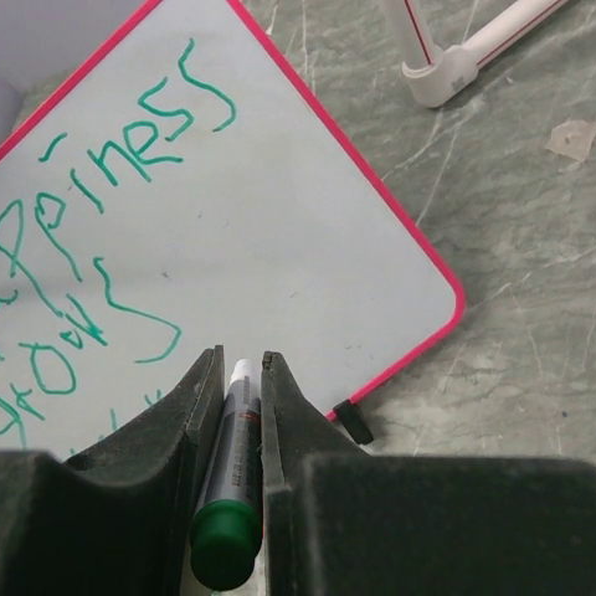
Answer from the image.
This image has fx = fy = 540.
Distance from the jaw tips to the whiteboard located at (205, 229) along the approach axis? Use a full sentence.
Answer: In the gripper's forward direction, the gap from the tips to the whiteboard located at (205, 229) measures 0.172 m.
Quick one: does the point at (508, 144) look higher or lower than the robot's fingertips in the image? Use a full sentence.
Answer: The point at (508, 144) is higher in the image.
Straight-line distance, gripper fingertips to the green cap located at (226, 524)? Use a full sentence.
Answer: The gap between the jaw tips and the green cap located at (226, 524) is about 0.074 m.
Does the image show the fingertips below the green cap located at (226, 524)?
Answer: No.
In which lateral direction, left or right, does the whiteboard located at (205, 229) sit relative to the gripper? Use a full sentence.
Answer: To reach the whiteboard located at (205, 229), the hand has to go left.
